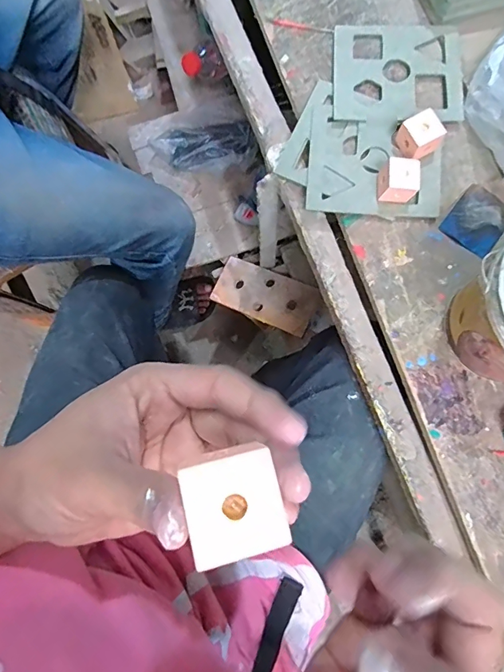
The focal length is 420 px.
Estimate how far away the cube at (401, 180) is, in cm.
42.3
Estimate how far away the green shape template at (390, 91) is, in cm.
45.8
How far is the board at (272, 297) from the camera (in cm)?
75.0
